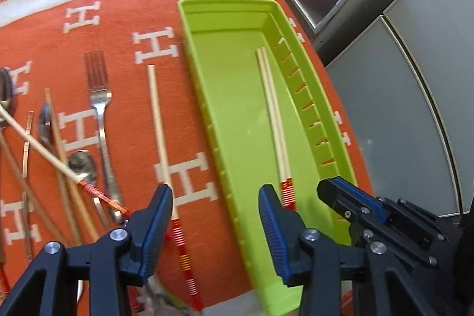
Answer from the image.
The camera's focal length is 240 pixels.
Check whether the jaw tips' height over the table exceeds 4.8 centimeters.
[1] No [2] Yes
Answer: 2
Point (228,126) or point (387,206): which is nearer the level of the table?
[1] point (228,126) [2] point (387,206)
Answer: 1
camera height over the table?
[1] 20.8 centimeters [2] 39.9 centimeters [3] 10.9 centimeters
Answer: 1
